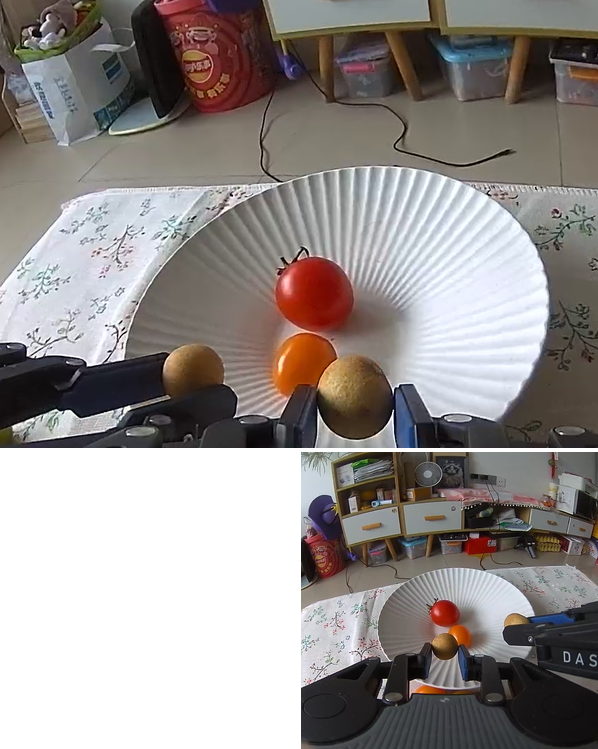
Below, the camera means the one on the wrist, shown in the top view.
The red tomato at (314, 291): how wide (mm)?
About 44 mm.
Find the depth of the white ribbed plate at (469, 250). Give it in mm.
About 265 mm.
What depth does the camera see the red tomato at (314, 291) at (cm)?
About 26.2 cm.
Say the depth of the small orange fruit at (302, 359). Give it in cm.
About 23.3 cm.
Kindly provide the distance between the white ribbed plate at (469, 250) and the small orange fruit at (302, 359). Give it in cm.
About 10.3 cm.
